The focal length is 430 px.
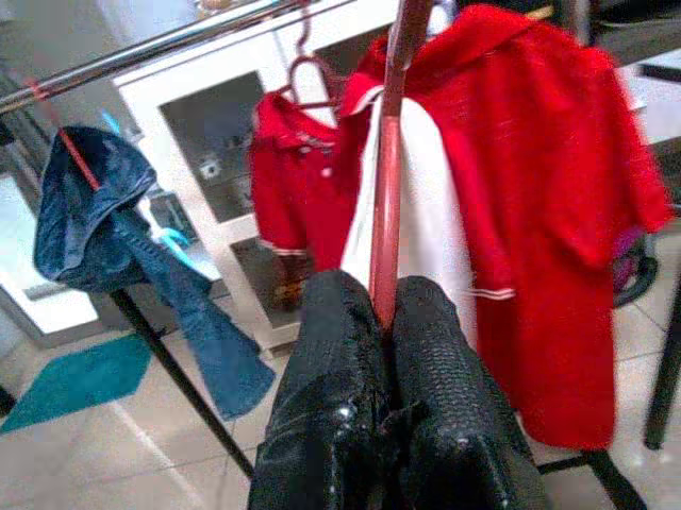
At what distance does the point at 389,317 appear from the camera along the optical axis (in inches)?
3.21

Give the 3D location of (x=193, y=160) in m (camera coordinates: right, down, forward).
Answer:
(-0.347, -0.209, 1.001)

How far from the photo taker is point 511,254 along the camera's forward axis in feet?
1.737

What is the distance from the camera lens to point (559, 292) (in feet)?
1.772

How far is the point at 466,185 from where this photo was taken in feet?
1.407

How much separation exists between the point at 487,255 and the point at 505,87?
0.179 m

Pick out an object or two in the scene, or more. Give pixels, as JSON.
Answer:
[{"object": "slim red hanger", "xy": [389, 191]}]

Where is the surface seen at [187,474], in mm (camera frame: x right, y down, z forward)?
(-377, 548, 1047)

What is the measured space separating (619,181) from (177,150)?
0.859m

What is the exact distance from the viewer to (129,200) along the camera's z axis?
1.531ft

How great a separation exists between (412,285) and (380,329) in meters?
0.015

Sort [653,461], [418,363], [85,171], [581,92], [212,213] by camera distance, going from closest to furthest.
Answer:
[418,363]
[581,92]
[85,171]
[653,461]
[212,213]

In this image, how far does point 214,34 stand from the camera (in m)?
0.485

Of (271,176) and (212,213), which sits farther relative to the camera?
(212,213)

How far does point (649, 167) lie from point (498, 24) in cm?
20.0

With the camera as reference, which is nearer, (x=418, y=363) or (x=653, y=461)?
(x=418, y=363)

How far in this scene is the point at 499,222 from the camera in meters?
0.520

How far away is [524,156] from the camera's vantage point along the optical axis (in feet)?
1.566
